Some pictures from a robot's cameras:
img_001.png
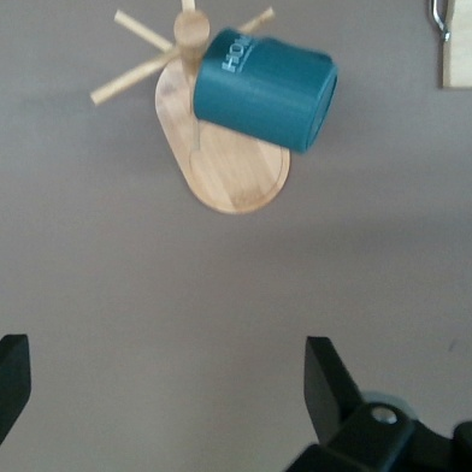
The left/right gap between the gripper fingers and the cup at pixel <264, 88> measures 2.4 inches to the right.
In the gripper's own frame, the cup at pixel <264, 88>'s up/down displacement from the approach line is 4.7 inches up.
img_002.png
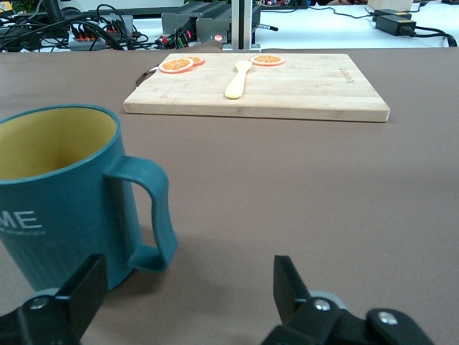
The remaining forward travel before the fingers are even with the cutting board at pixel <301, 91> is 10.1 inches.
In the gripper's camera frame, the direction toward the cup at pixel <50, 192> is up.
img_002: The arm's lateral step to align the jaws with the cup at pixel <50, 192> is 2.4 inches to the left.
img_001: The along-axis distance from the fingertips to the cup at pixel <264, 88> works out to 7.9 inches.
